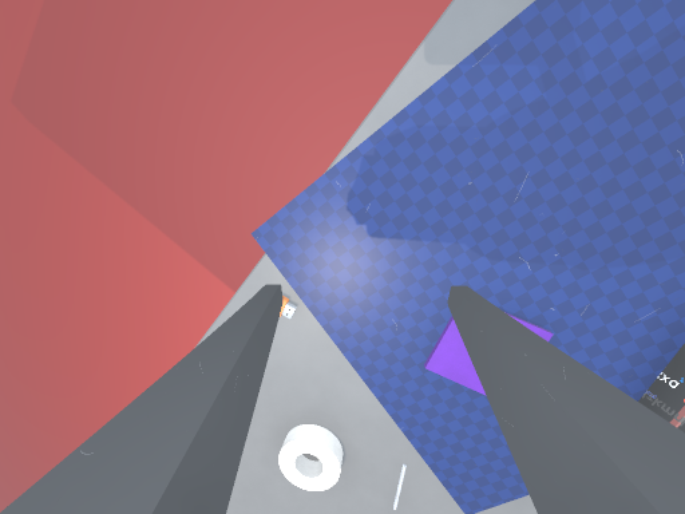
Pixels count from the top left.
<question>From where the camera is, is point [656, 267] the more distant one compared to point [28, 449]? True or false?</question>
<answer>false</answer>
<question>Camera distance of point [278, 110]? Reply in plain English.</question>
<answer>Seen from the camera, point [278, 110] lies at a depth of 89.1 cm.</answer>
<question>checking depth order, point [650, 59] or point [24, 149] nearer the camera? Reply in plain English.</question>
<answer>In the depth comparison of point [650, 59] and point [24, 149], the closer one is point [650, 59].</answer>
<question>closest to cam between point [404, 281] and point [141, 113]? Reply in plain English.</question>
<answer>Out of point [404, 281] and point [141, 113], closest to the camera is point [404, 281].</answer>
